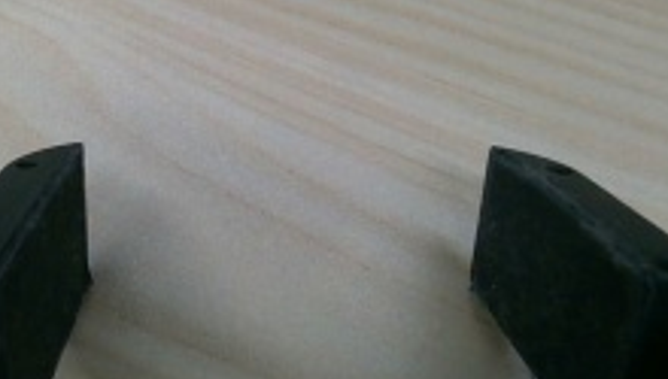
**Using depth, how far is the surface at (x=466, y=374) from the surface at (x=34, y=265) (inches)? Answer in JSON.**
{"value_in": 2.6}

**Find the real distance, not the image one, between the surface at (x=384, y=25) and the surface at (x=581, y=13). Measure in inches. Answer in JSON.**
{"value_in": 1.6}

**Of the surface at (x=34, y=265) and the surface at (x=581, y=13), which lies nearer to the camera? Answer in JSON.**
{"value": "surface at (x=34, y=265)"}

**Which is farther from the spot the photo was taken from, the surface at (x=384, y=25) or the surface at (x=223, y=201)? Answer in JSON.**
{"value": "surface at (x=384, y=25)"}

**Distance of the surface at (x=654, y=195) relative to the surface at (x=223, y=201) (inches)? Answer in JSON.**
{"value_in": 3.0}

